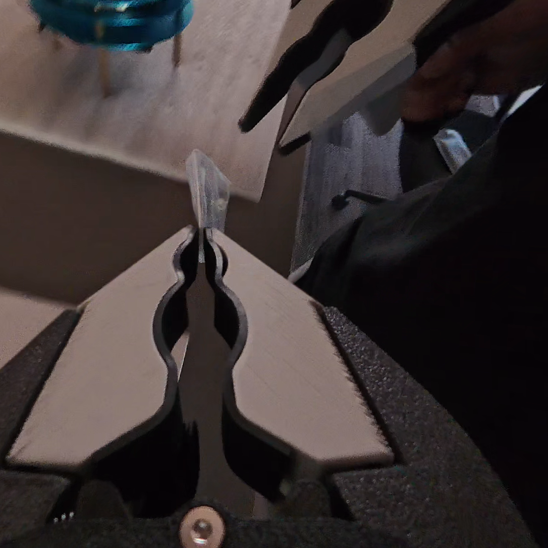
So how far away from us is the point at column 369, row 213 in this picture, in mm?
Looks like 356 mm.
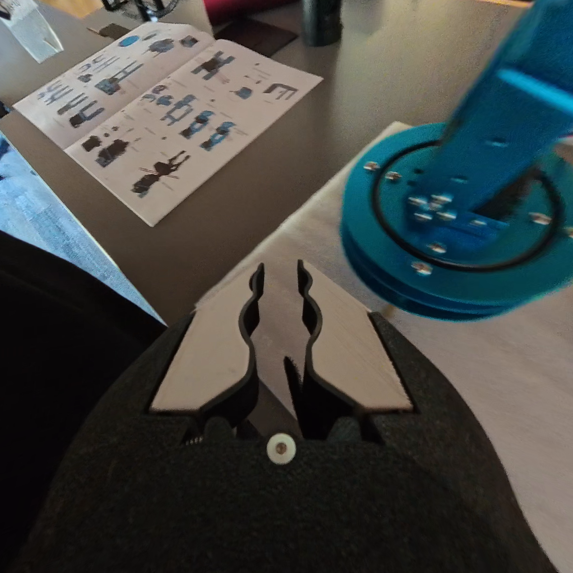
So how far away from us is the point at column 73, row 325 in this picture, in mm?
Looks like 159 mm.
